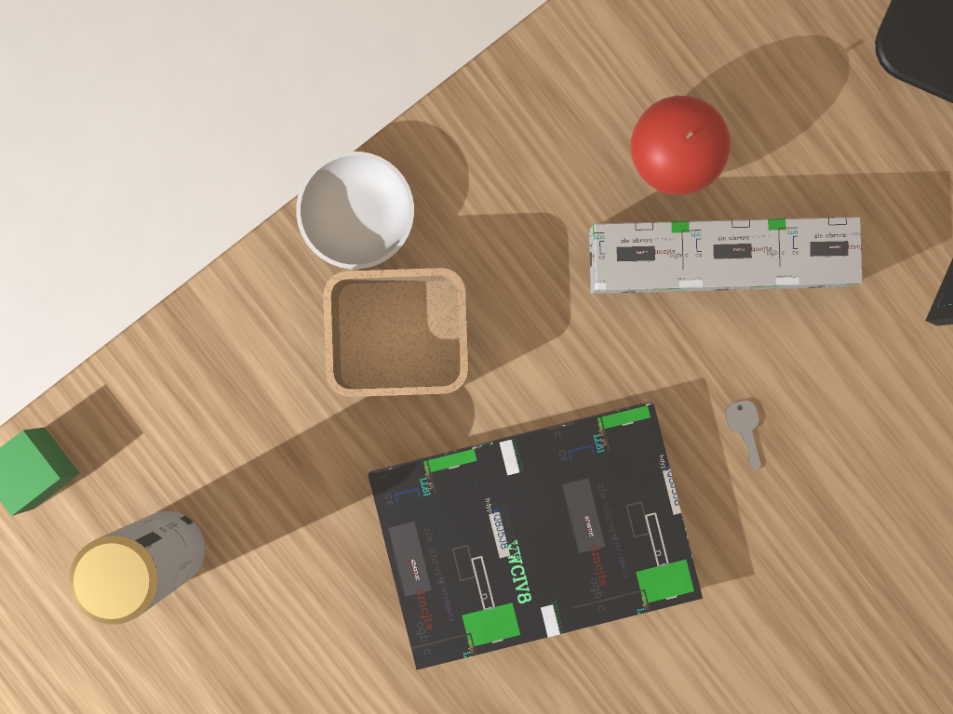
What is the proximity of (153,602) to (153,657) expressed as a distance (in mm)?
142

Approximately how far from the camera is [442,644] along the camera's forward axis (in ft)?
2.708

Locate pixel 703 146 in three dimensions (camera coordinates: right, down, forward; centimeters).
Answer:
(14.9, -13.8, 79.2)

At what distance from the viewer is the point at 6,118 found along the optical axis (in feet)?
5.498

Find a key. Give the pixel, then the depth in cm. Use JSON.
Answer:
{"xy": [744, 427], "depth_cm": 84.8}

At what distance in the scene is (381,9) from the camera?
5.504ft

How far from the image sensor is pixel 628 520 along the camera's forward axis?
2.711 ft

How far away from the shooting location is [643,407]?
0.827 m

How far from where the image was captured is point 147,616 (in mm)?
849

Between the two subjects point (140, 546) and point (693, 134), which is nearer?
point (140, 546)

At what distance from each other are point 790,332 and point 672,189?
137 millimetres

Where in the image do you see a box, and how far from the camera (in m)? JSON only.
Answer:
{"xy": [725, 255], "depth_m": 0.813}

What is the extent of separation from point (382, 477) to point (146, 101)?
1033 millimetres

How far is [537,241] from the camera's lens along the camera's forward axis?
2.796ft

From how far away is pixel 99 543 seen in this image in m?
0.717

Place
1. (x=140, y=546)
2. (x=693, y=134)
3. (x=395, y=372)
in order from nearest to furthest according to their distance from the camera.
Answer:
(x=140, y=546)
(x=693, y=134)
(x=395, y=372)

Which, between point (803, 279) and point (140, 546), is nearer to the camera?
point (140, 546)

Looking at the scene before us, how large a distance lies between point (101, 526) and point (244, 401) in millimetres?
134

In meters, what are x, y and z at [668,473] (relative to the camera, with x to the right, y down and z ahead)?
(0.132, 0.080, 0.827)
